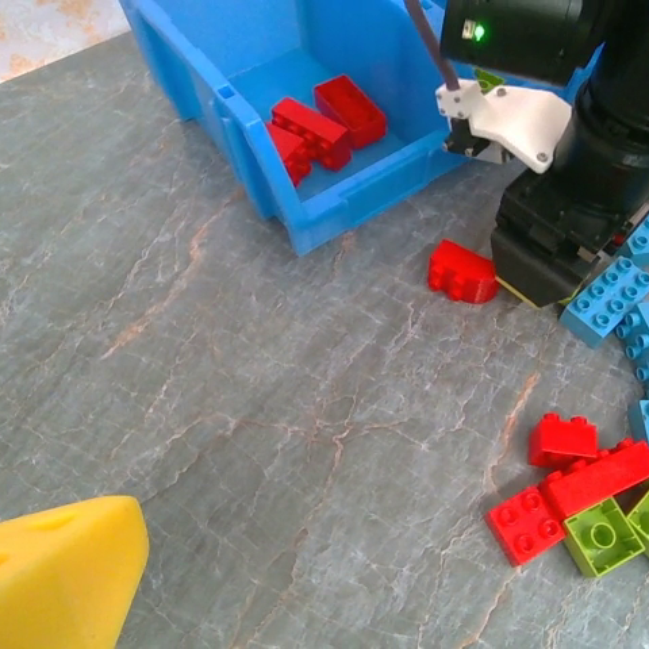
Would nudging the camera leftward bring the light blue brick @ (x=598, y=310) closer to the middle of the view? Answer: no
If an object at the centre and the light blue brick @ (x=598, y=310) were listed from left to right, would the light blue brick @ (x=598, y=310) be listed before or after the centre object? Answer: after
If the image were displayed upside down on a monitor, which of the red lego @ (x=525, y=527) or the light blue brick @ (x=598, y=310) would a viewer see further down the screen? Answer: the light blue brick
